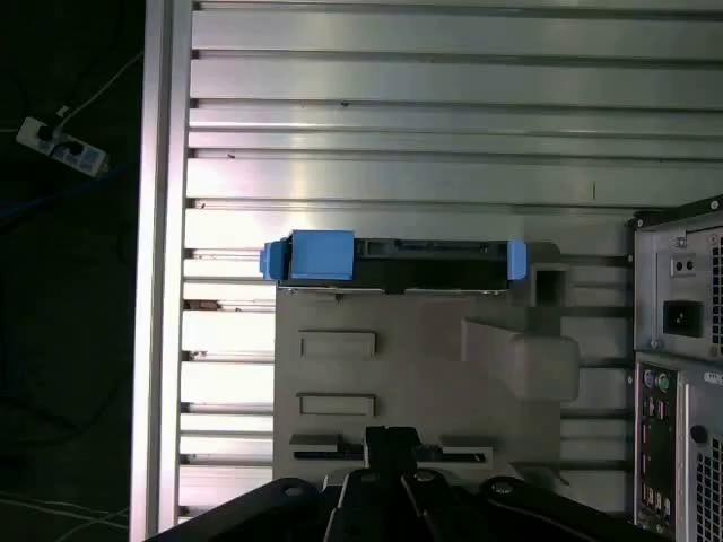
the surface at column 57, row 130 depth value (cm) = 113.6
camera-to-surface at column 134, row 446 distance (cm) = 34.2
depth of the surface at column 20, row 444 (cm) = 113.8
camera-to-surface at column 210, row 369 distance (cm) = 34.6
